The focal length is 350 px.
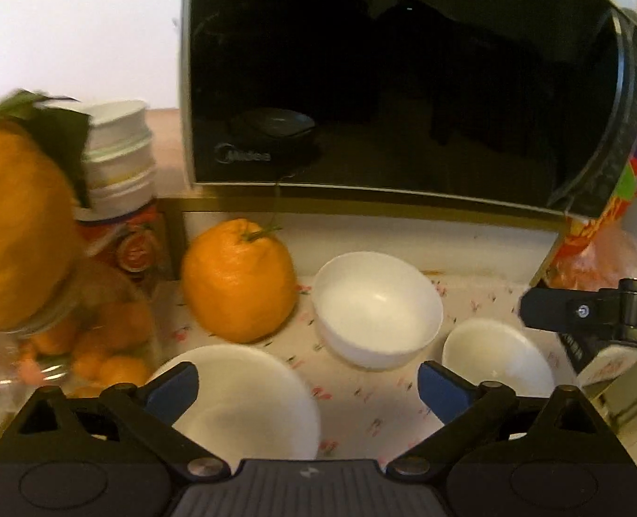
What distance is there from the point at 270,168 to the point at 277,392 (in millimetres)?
159

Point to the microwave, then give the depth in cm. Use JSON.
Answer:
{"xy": [405, 82], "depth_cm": 21.8}

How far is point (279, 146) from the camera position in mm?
239

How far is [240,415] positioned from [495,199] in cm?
28.7

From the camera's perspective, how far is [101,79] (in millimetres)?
449

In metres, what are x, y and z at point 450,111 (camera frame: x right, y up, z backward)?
(0.100, 0.113, -0.236)

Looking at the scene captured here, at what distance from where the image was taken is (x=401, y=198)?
344 millimetres

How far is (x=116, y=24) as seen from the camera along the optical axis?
0.390 meters

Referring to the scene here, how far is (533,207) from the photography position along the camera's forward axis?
0.301 metres

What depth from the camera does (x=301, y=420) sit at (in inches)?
8.32

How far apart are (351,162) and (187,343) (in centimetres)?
19.8

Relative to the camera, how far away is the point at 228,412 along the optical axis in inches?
9.29

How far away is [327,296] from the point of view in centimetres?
31.0

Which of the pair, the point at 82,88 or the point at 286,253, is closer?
the point at 286,253

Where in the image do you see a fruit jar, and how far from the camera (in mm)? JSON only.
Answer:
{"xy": [90, 340], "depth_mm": 191}

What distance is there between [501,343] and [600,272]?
0.384m

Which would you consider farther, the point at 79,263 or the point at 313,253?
the point at 313,253

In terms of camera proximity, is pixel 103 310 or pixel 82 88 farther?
pixel 82 88

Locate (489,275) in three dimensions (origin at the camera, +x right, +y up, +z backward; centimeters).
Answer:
(22.5, -1.9, -42.0)
